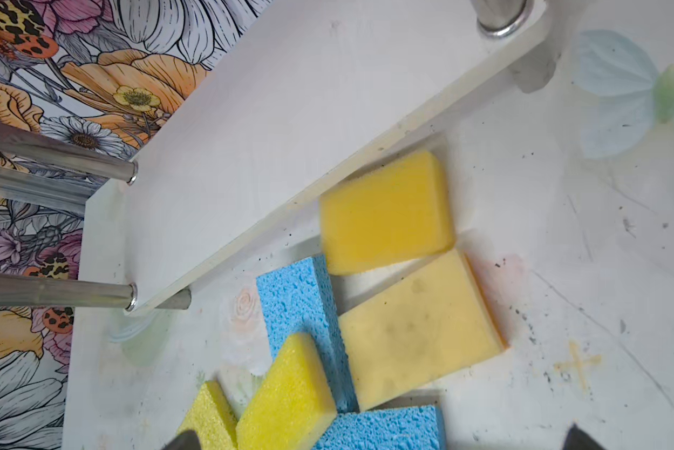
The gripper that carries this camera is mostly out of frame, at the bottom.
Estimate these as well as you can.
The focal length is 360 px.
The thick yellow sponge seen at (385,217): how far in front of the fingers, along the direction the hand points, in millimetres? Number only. 199
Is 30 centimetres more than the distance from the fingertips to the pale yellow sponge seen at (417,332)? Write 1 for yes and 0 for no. 1
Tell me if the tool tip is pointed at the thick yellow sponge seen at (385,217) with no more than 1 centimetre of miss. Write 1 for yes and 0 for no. 0
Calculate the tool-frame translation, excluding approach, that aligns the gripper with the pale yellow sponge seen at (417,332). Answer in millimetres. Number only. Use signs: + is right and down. [24, 83]
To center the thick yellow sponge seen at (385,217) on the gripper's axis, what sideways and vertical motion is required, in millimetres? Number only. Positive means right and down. [1, 26]
